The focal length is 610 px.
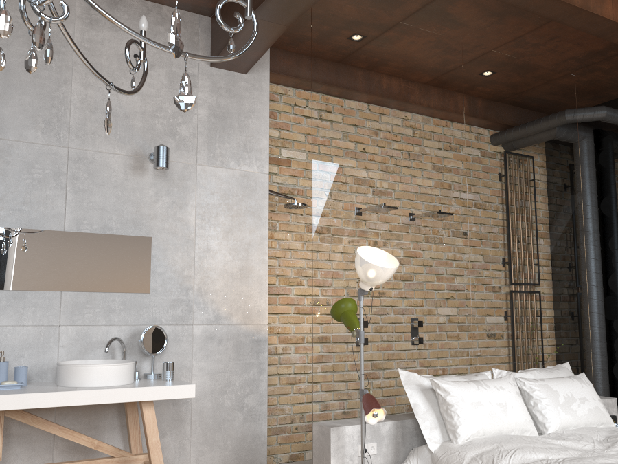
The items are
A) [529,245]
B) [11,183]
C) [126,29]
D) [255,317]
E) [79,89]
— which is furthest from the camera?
[529,245]

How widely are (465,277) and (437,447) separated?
1.44 meters

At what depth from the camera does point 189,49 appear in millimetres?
4406

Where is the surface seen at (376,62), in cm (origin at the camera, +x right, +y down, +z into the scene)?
(49, -123, 446)

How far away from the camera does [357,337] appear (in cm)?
370

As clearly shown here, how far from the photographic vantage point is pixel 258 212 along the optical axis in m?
4.53

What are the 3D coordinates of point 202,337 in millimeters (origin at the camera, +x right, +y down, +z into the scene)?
(-738, 726, 4186)

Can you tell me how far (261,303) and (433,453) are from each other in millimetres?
1576

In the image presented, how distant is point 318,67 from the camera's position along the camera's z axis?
4194 millimetres

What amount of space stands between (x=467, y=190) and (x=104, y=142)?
2.71 meters

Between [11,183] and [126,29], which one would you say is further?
[11,183]

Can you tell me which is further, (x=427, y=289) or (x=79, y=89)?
(x=427, y=289)

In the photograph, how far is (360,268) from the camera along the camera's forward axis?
3.54 meters

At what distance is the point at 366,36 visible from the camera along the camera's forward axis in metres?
4.44

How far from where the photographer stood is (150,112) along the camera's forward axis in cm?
419

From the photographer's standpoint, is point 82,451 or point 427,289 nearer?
point 82,451

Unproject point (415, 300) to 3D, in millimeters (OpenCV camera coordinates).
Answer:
(766, 489, 4384)

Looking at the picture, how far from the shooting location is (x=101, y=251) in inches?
154

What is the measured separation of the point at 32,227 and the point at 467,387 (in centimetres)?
288

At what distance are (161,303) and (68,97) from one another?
1.47 metres

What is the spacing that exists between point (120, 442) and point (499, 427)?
2.38 metres

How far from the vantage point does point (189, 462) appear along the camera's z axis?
4034mm

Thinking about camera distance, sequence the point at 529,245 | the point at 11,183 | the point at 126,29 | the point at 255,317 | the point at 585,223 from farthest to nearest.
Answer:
the point at 585,223, the point at 529,245, the point at 255,317, the point at 11,183, the point at 126,29
